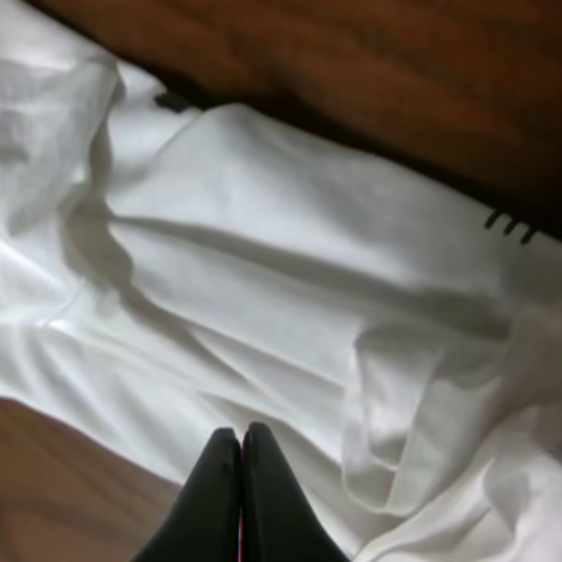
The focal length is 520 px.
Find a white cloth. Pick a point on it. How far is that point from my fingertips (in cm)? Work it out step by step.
Where the fingertips would meet: pixel (241, 466), depth ≈ 9.5 cm
White cloth: pixel (160, 271), depth ≈ 16.7 cm
Ahead = object depth − fingertip depth = 16.7 − 9.5 = 7.2 cm
Right of the fingertips ≈ -2.6 cm
Down from the fingertips ≈ -3.6 cm
Straight-line distance = √(ahead² + right² + down²) = √(7.2² + (-2.6)² + (-3.6)²) = 8.5 cm
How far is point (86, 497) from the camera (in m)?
0.222
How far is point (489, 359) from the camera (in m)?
0.130
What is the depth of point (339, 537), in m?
0.149
